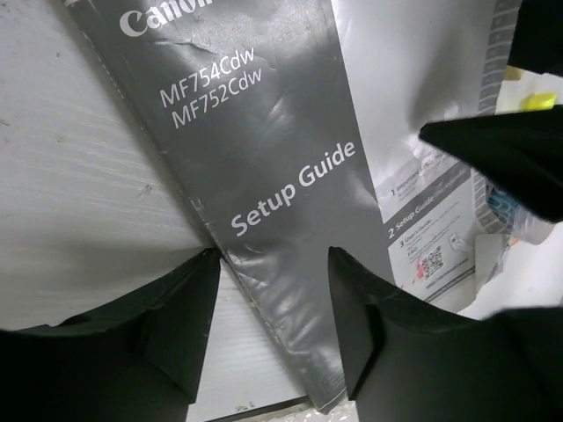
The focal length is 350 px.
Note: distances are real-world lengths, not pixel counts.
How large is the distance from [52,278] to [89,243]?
1.6 cm

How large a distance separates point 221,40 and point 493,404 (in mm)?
115

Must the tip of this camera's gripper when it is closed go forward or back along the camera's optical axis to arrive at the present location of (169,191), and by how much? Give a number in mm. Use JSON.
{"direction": "back", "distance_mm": 24}

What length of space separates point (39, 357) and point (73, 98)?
3.24 inches

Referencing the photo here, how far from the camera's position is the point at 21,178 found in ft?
0.325

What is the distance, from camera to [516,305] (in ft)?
1.419

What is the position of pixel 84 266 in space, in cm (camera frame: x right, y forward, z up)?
(-6.8, 11.7, -1.7)

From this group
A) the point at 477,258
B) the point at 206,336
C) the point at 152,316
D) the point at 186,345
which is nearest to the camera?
the point at 152,316

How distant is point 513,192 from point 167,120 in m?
0.160

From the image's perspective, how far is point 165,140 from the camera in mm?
112

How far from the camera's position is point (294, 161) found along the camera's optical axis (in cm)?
14.1

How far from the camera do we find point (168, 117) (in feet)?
0.358

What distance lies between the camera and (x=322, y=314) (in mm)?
186

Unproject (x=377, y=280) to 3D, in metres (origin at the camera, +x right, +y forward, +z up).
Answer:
(0.028, 0.101, -0.019)

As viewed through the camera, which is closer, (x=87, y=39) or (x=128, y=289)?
(x=87, y=39)

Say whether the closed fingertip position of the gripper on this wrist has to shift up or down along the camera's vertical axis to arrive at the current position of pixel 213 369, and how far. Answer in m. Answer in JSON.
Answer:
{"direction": "down", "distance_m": 0.058}

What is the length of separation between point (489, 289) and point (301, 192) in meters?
0.308

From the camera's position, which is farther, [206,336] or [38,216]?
[206,336]

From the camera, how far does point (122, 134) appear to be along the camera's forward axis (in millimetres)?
111

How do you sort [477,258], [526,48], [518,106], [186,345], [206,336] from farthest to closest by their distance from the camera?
[518,106] → [477,258] → [526,48] → [206,336] → [186,345]

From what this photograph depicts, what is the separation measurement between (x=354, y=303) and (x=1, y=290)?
0.106m

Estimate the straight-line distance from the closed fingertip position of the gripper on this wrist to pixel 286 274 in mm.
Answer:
19

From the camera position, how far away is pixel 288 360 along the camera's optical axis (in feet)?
0.632

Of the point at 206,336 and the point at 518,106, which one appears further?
the point at 518,106

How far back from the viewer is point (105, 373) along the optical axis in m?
0.057

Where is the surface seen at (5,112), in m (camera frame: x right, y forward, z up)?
(-0.076, 0.093, 0.028)

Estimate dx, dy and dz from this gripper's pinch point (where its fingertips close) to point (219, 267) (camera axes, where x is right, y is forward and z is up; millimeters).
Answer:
(-22, 0, -6)
